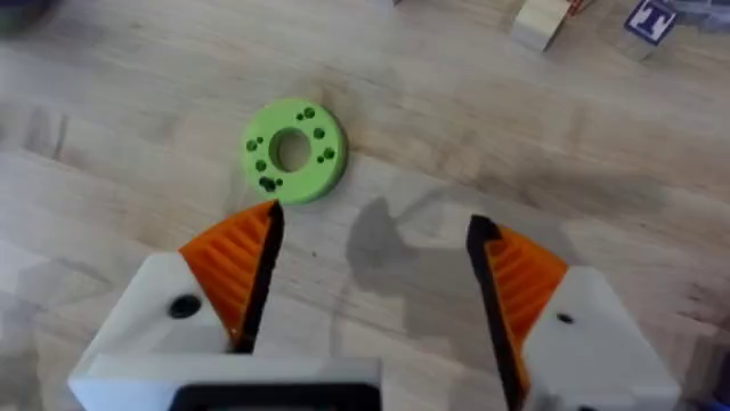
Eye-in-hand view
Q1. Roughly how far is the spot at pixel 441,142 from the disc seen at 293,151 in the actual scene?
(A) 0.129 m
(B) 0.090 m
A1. (A)

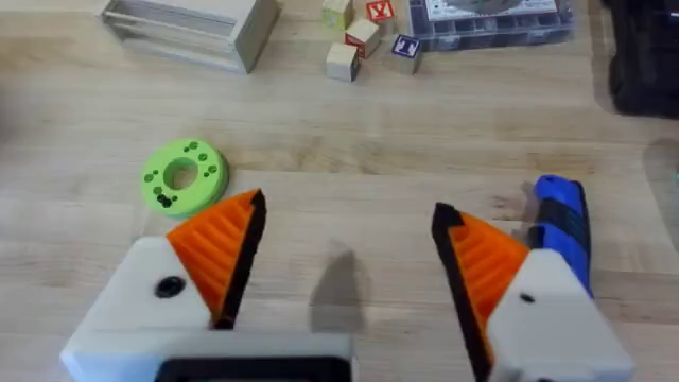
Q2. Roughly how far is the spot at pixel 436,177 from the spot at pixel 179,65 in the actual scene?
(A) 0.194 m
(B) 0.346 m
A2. (B)

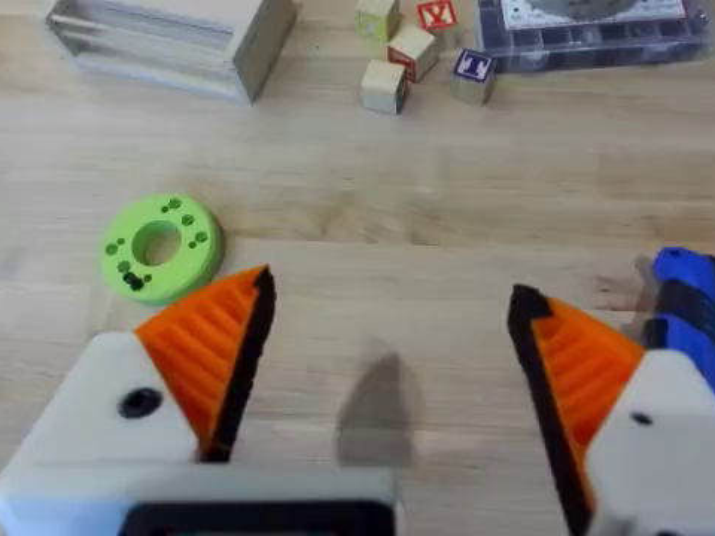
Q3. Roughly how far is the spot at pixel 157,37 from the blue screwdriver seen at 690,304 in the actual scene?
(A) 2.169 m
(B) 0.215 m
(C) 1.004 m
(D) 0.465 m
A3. (D)

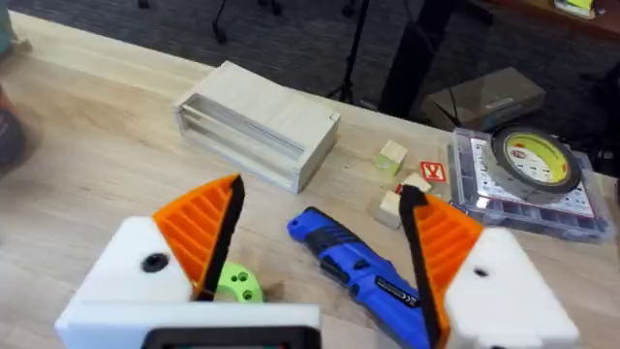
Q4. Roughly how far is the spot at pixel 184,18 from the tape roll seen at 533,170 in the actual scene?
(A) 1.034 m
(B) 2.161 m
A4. (B)

